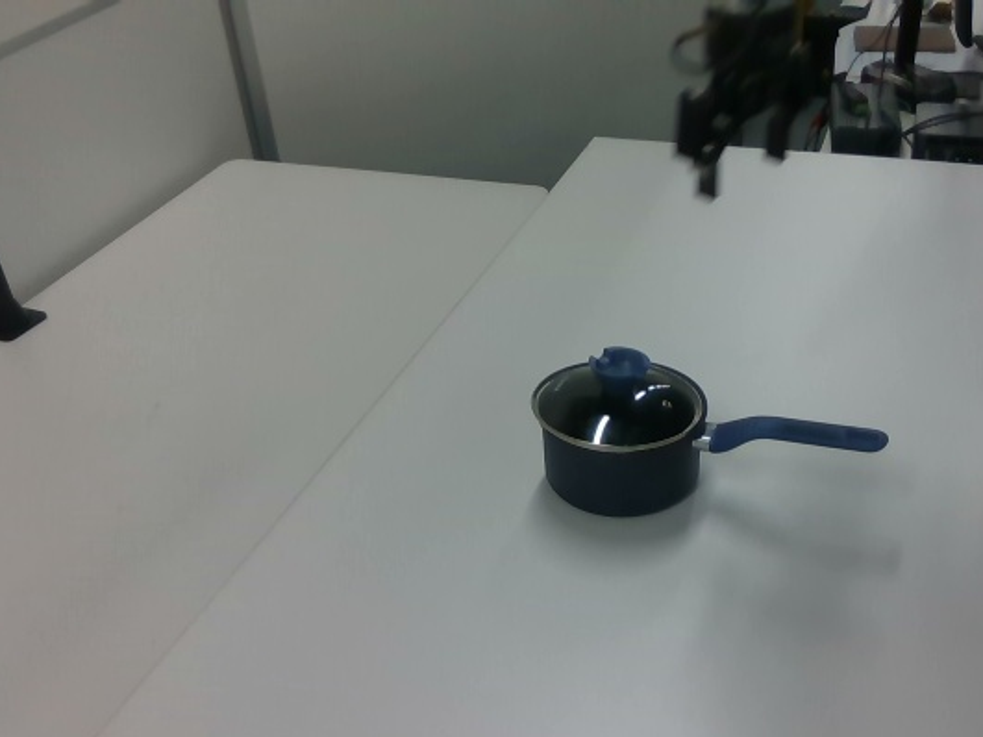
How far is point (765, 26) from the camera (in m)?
0.905
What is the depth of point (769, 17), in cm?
90.1
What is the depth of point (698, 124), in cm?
94.5
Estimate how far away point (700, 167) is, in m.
0.993
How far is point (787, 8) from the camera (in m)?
0.911
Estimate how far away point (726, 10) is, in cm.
92.6
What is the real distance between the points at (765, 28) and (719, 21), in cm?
3.9
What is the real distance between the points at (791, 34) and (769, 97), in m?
0.070
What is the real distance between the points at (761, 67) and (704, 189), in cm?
11.7
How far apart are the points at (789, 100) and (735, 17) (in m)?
0.119
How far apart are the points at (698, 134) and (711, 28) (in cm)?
8.4
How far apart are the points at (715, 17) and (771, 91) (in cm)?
8.9
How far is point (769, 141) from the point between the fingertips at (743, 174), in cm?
4.6
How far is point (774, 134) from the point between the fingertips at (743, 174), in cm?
4.9
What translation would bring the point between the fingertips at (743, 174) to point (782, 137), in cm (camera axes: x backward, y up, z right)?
0.0, 3.4, 3.6
